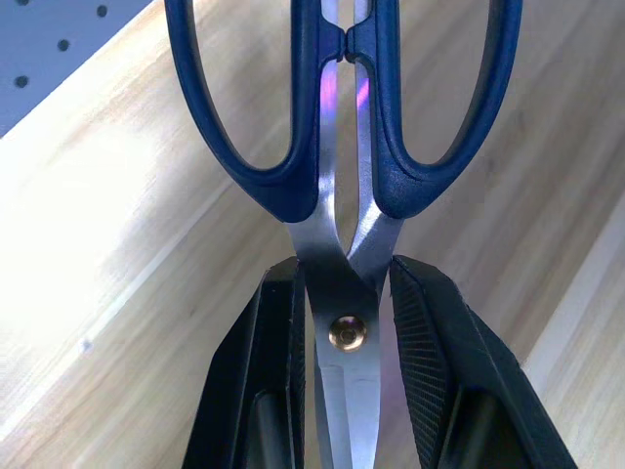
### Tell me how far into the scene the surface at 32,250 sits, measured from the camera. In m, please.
It's roughly 0.166 meters from the lens.

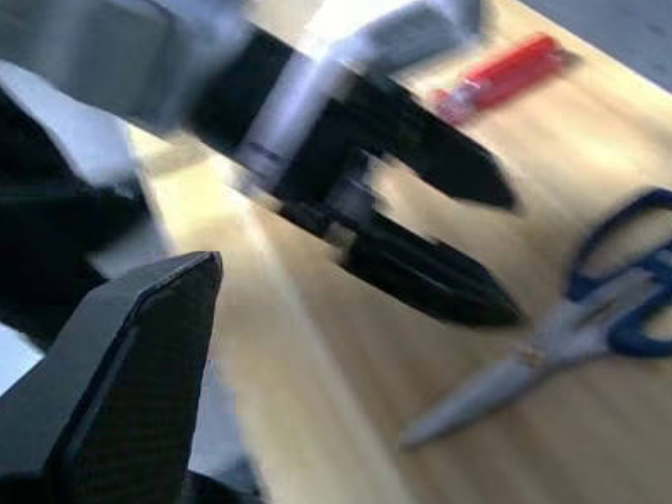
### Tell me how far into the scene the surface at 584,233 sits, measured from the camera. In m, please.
It's roughly 0.325 meters from the lens.

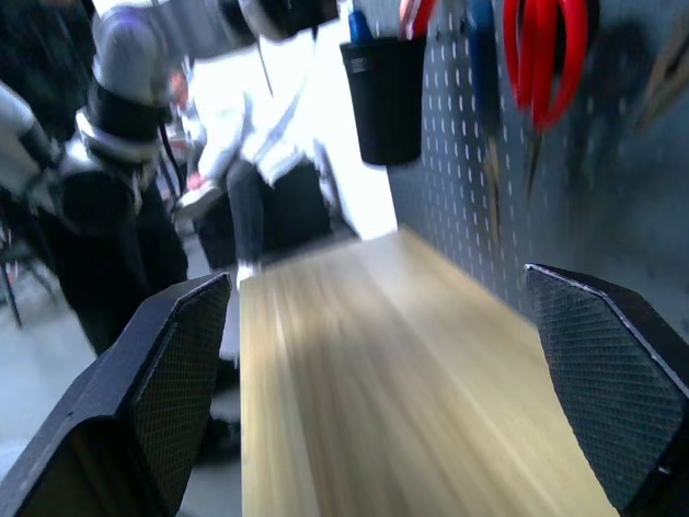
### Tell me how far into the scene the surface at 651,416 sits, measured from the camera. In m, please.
It's roughly 0.064 meters from the lens.

